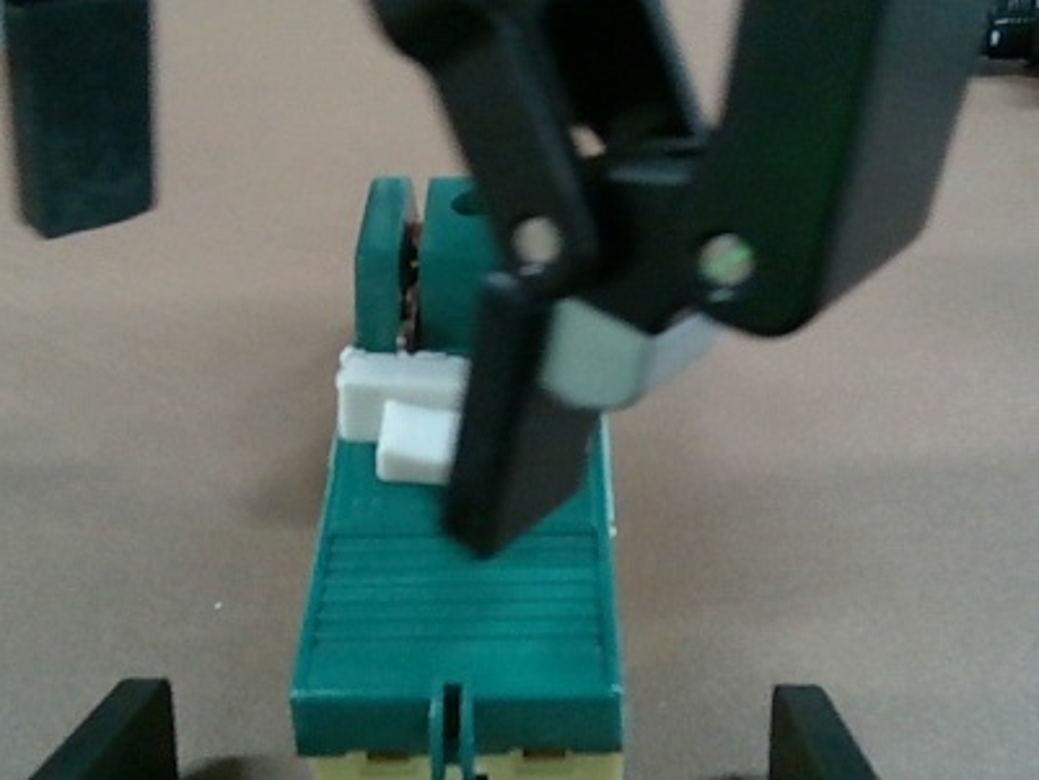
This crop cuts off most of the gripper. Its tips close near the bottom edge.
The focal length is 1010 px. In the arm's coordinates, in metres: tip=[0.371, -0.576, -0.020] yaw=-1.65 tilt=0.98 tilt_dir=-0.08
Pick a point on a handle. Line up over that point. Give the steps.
Handle: pixel (397, 410)
Going straight down, the gripper lands at: (476, 743)
Offset right in the image ≈ -0.008 m
Offset up in the image ≈ 0.018 m
Image right, in the arm's axes = (cos(yaw), sin(yaw)) = (cos(-1.65), sin(-1.65)) = (-0.079, -0.997)
Image up, in the arm's axes = (-sin(yaw), cos(yaw)) = (0.997, -0.079)
Move = offset right × image right + offset up × image up = -0.008 × (-0.079, -0.997) + 0.018 × (0.997, -0.079) = (0.019, 0.007) m
New position = tip + move = (0.371, -0.576) + (0.019, 0.007) = (0.390, -0.569) m
Length of the move = √(0.019² + 0.007²) = 0.02025 m
Lined up already (within 0.02 m)? 0.02025 ≥ 0.02, so no
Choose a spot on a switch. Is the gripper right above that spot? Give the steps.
Switch: pixel (459, 573)
Going straight down, the gripper lands at: (476, 743)
Offset right in the image ≈ 0.000 m
Offset up in the image ≈ 0.002 m
Image right, in the arm's axes = (cos(yaw), sin(yaw)) = (cos(-1.65), sin(-1.65)) = (-0.079, -0.997)
Image up, in the arm's axes = (-sin(yaw), cos(yaw)) = (0.997, -0.079)
Move = offset right × image right + offset up × image up = 0.000 × (-0.079, -0.997) + 0.002 × (0.997, -0.079) = (0.002, 0.000) m
New position = tip + move = (0.371, -0.576) + (0.002, 0.000) = (0.373, -0.576) m
Length of the move = √(0.002² + 0.000²) = 0.002 m
Lined up (within 0.02 m)? 0.002 < 0.02, so yes
